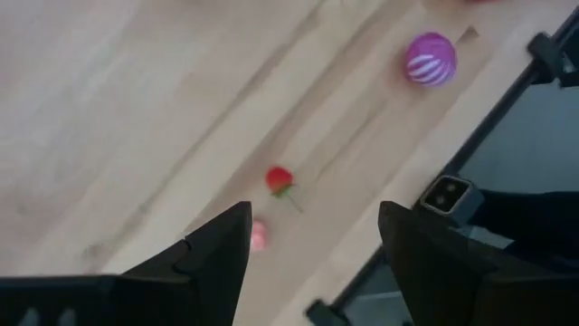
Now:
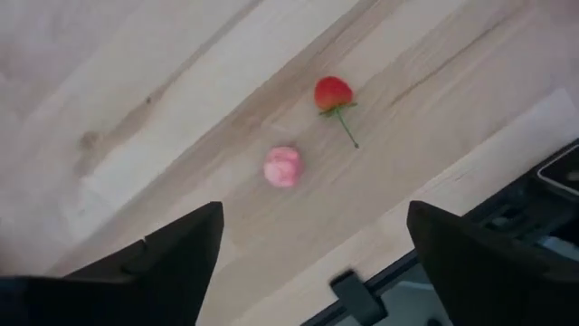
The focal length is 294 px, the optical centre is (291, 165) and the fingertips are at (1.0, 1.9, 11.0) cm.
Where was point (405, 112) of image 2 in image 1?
[329, 180]
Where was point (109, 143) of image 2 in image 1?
[112, 247]
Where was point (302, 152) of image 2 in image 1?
[266, 221]
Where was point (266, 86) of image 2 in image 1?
[232, 179]
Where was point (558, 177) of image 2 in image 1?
[433, 202]
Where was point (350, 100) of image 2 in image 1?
[291, 181]
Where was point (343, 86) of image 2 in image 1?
[285, 173]
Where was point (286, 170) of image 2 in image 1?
[257, 239]
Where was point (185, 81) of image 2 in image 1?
[173, 185]
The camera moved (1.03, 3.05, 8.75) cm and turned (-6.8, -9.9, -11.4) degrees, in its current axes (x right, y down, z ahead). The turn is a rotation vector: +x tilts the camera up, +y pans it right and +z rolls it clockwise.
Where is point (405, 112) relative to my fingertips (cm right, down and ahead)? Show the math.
In image 1: (329, 180)
Lens distortion: small
With the camera's turn undone = (329, 180) rotated by (6.8, 9.9, 11.4) degrees = (382, 158)
Parallax in y = 158 - 112 = 46 px
Pixels from centre = 158 - 165 = -7 px
Depth = (focal length · move down - pixels from centre · move ahead) / parallax = (294 · 3.05 - (-7) · 8.75) / 46 = (896.7 - (-61.25)) / 46 = 957.95 / 46 = 20.8 cm
Right of the camera = (x - centre x) · depth / focal length = (405 - 291) · 20.8 / 294 = 8.1 cm
Down from the camera = (y - centre y) · depth / focal length = (112 - 165) · 20.8 / 294 = -3.7 cm
From the fingertips = (right, down, depth) - fingertips = (8.1, -3.7, 20.8) - (1.0, 1.9, 11.0) = (7.1, -5.6, 9.8) cm
Would the fingertips close on that exact spot? no
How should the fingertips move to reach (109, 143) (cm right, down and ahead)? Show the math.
In image 1: (112, 247)
Lens distortion: small
With the camera's turn undone = (112, 247) rotated by (6.8, 9.9, 11.4) degrees = (170, 177)
Parallax in x = 170 - 109 = 61 px
Pixels from centre = 170 - 291 = -121 px
Depth = (focal length · move right - pixels from centre · move ahead) / parallax = (294 · 1.03 - (-121) · 8.75) / 61 = (302.82 - (-1058.75)) / 61 = 1361.57 / 61 = 22.3 cm
Right of the camera ≈ -14.0 cm
Down from the camera ≈ -1.7 cm
From the fingertips = (right, down, depth) - fingertips = (-14.0, -1.7, 22.3) - (1.0, 1.9, 11.0) = (-15.0, -3.6, 11.3) cm
Would the fingertips close on that exact spot? no
